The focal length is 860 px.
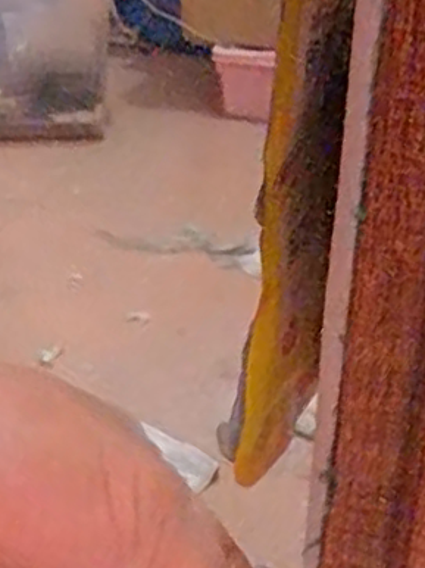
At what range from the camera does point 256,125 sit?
1.66 m

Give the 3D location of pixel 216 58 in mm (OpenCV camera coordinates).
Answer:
(9, -441, 1697)

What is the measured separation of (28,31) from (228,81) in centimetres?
39.4

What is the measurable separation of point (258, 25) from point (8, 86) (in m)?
0.47

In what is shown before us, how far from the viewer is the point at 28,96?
4.985 ft

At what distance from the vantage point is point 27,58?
1.54 m

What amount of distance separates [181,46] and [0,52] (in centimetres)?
38.6

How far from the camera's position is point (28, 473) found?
18.5 centimetres

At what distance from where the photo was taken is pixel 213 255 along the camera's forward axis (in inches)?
43.26

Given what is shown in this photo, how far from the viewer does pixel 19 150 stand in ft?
4.54

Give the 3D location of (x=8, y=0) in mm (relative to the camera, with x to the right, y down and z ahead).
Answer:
(-363, -502, 1548)

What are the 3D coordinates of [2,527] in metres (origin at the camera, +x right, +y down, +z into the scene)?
(-0.045, 0.052, 0.182)

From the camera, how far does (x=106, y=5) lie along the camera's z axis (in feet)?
5.19

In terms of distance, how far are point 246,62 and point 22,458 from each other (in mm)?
1559

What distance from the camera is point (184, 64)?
1752mm

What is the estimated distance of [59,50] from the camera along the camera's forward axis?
1.57 metres
